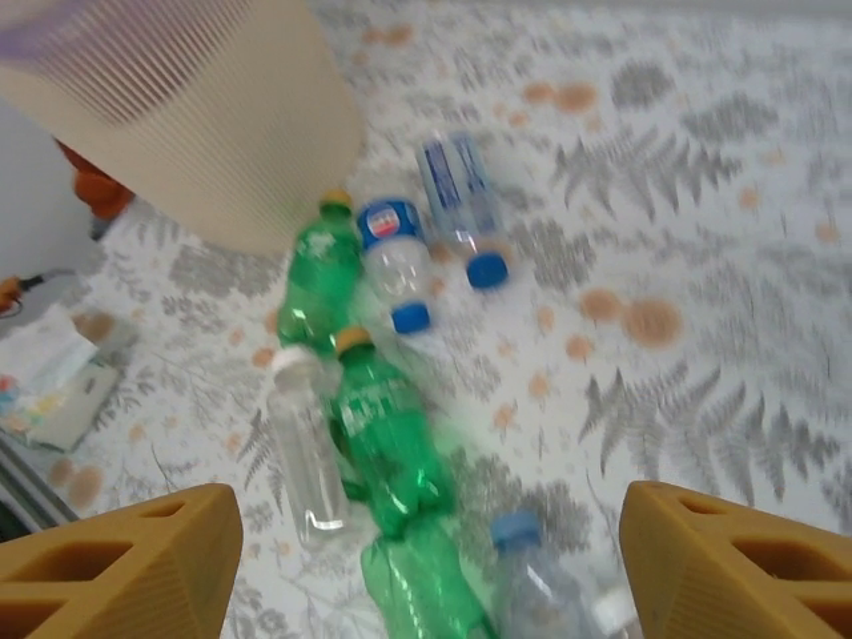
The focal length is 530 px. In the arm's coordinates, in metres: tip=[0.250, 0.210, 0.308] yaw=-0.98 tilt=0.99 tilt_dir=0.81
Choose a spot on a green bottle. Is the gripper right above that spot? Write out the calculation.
Green bottle: pixel (324, 273)
Going straight down, the gripper lands at: (573, 576)
Error right in the image ≈ -0.174 m
Error up in the image ≈ 0.235 m
Image right, in the arm's axes = (cos(yaw), sin(yaw)) = (cos(-0.98), sin(-0.98)) = (0.557, -0.830)
Image up, in the arm's axes = (-sin(yaw), cos(yaw)) = (0.830, 0.557)
Move = error right * image right + error up * image up = -0.174 * (0.557, -0.830) + 0.235 * (0.830, 0.557) = (0.098, 0.275) m
Target = tip + move = (0.250, 0.210) + (0.098, 0.275) = (0.348, 0.485) m
Length of the move = sqrt(0.098^2 + 0.275^2) = 0.292 m
Lined up (within 0.02 m)? 0.292 >= 0.02, so no
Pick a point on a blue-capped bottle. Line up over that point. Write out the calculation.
Blue-capped bottle: pixel (397, 265)
Going straight down, the gripper lands at: (573, 576)
Error right in the image ≈ -0.108 m
Error up in the image ≈ 0.232 m
Image right, in the arm's axes = (cos(yaw), sin(yaw)) = (cos(-0.98), sin(-0.98)) = (0.557, -0.830)
Image up, in the arm's axes = (-sin(yaw), cos(yaw)) = (0.830, 0.557)
Move = error right * image right + error up * image up = -0.108 * (0.557, -0.830) + 0.232 * (0.830, 0.557) = (0.132, 0.219) m
Target = tip + move = (0.250, 0.210) + (0.132, 0.219) = (0.382, 0.429) m
Length of the move = sqrt(0.132^2 + 0.219^2) = 0.256 m
Lined up to begin with (within 0.02 m)? 0.256 >= 0.02, so no
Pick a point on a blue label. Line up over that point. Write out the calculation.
Blue label: pixel (386, 218)
Going straight down, the gripper lands at: (573, 576)
Error right in the image ≈ -0.114 m
Error up in the image ≈ 0.272 m
Image right, in the arm's axes = (cos(yaw), sin(yaw)) = (cos(-0.98), sin(-0.98)) = (0.557, -0.830)
Image up, in the arm's axes = (-sin(yaw), cos(yaw)) = (0.830, 0.557)
Move = error right * image right + error up * image up = -0.114 * (0.557, -0.830) + 0.272 * (0.830, 0.557) = (0.162, 0.246) m
Target = tip + move = (0.250, 0.210) + (0.162, 0.246) = (0.412, 0.456) m
Length of the move = sqrt(0.162^2 + 0.246^2) = 0.295 m
Lined up to begin with (within 0.02 m)? 0.295 >= 0.02, so no
